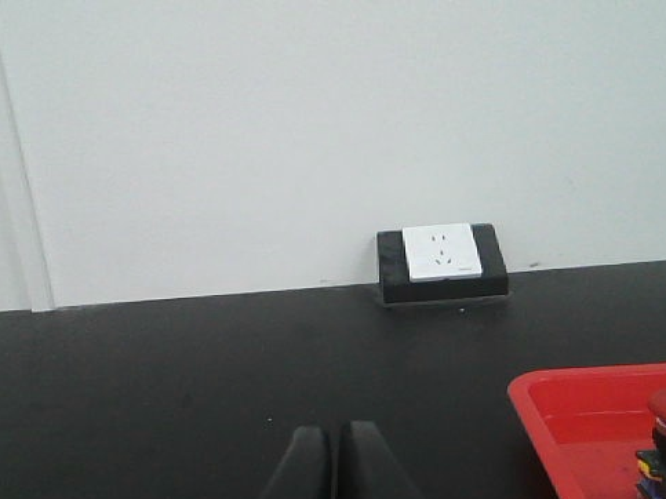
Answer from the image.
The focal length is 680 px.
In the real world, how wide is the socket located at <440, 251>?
Just about 8.7 cm.
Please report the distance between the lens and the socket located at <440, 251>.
83.1 cm, roughly.
